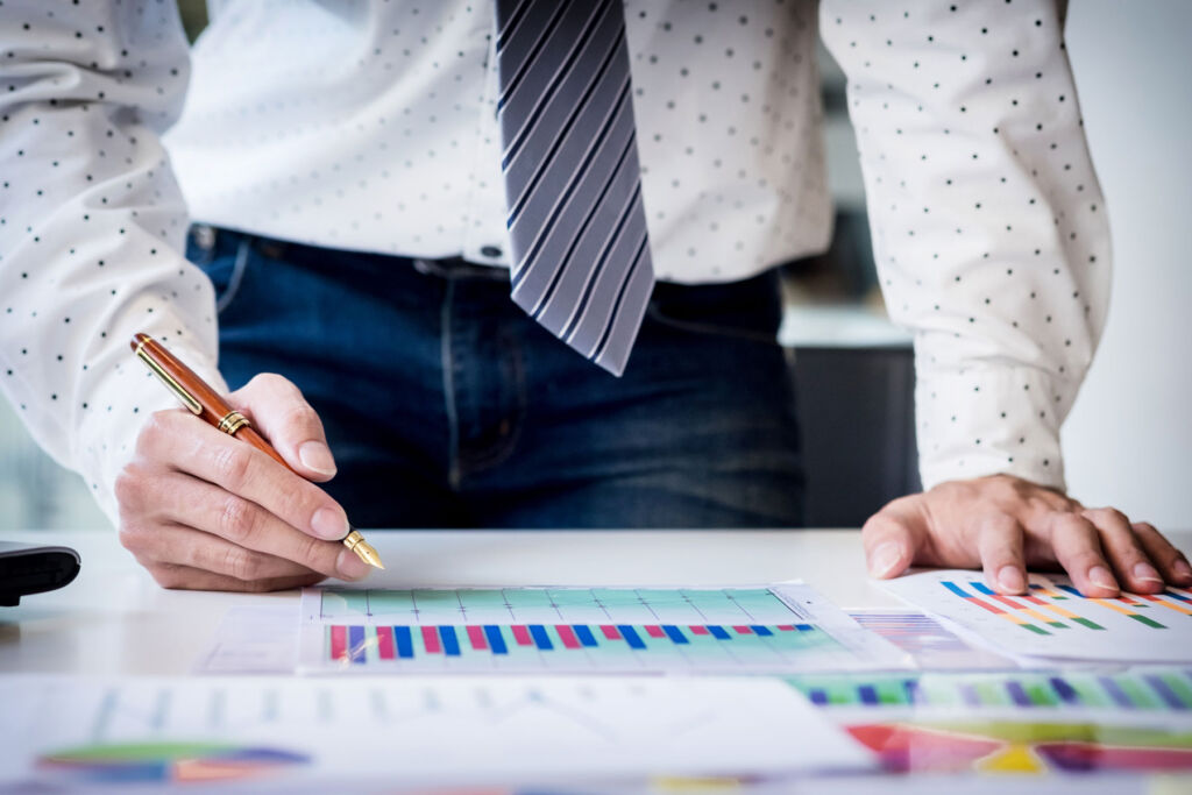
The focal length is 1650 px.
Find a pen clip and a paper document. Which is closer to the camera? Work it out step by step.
Pen clip: pixel (169, 382), depth: about 75.5 cm
Paper document: pixel (586, 631), depth: about 68.6 cm
Compare the depths: 68.6 < 75.5
Answer: paper document
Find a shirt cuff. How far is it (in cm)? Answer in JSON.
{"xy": [988, 424], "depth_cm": 88.1}
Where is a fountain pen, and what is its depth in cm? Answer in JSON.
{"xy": [221, 417], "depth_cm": 75.4}
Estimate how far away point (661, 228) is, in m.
1.010
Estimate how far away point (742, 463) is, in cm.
109.6
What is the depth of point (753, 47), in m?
1.006
